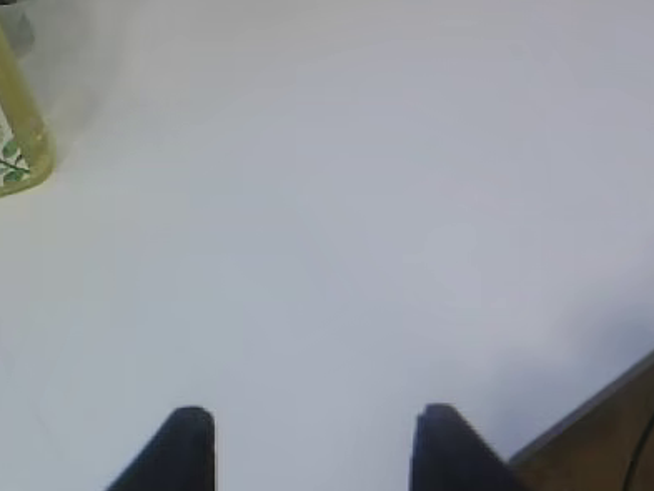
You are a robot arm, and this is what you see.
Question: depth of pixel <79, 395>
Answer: 39.9 centimeters

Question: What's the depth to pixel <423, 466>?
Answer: 10.8 centimeters

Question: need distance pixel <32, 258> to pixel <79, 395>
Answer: 9.7 centimeters

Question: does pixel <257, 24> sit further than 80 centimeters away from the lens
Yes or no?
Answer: No

